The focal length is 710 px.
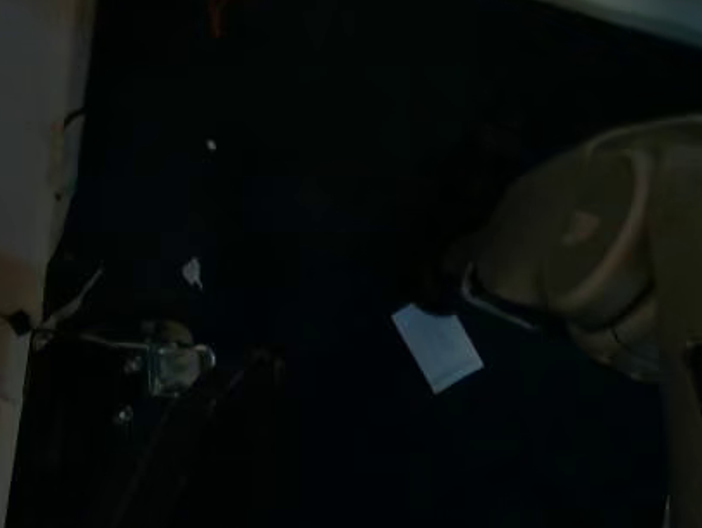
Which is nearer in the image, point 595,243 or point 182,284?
point 595,243

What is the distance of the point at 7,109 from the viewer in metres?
0.471

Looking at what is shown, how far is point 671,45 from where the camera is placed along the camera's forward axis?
1.697 feet

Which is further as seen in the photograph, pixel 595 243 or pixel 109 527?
pixel 595 243

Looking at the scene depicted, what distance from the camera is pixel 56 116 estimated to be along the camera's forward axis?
0.475 meters

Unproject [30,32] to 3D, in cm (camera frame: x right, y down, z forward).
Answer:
(-20.1, -14.6, 46.2)

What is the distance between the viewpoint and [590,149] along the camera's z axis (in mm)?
288

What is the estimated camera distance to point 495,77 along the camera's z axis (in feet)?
1.629

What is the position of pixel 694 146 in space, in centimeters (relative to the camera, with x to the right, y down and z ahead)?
(12.3, -4.2, 24.2)

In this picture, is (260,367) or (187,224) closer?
(260,367)

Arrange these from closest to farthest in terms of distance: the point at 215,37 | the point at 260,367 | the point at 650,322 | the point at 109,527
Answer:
the point at 109,527, the point at 260,367, the point at 650,322, the point at 215,37

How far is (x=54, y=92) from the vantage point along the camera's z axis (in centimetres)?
47.1

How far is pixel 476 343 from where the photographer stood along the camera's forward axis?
55.0 cm

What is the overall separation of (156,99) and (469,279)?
0.790 ft

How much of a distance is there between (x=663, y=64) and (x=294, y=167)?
291mm

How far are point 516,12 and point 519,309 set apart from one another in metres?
0.258

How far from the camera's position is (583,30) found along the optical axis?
0.500 m

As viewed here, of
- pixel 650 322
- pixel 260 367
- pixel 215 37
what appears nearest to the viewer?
pixel 260 367

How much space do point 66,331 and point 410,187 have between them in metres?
0.256

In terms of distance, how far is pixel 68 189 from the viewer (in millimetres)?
485

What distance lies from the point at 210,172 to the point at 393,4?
6.64 inches

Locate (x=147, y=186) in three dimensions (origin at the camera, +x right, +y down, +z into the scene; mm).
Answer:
(-135, -53, 489)

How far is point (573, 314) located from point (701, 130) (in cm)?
8.7
